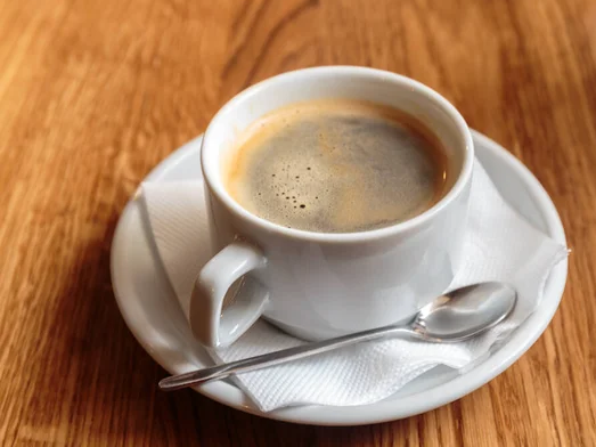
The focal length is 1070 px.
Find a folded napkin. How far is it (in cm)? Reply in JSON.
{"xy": [365, 359], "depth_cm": 33.6}
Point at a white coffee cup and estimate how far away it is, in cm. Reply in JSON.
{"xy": [325, 260], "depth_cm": 31.3}
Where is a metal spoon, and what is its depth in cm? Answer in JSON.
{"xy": [423, 326], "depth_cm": 34.6}
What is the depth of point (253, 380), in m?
0.324
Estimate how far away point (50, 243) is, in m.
0.397
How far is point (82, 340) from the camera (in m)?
0.363
